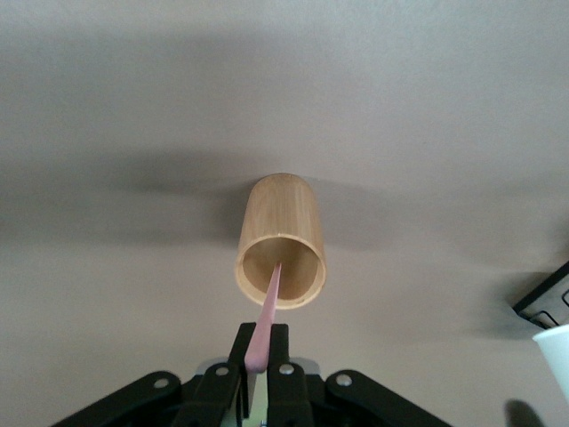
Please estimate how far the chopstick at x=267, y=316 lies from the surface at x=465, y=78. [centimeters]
30.0 centimetres
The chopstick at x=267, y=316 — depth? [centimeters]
16.4 centimetres
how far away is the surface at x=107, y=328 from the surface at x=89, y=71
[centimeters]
37.1 centimetres
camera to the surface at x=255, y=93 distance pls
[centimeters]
33.6 centimetres
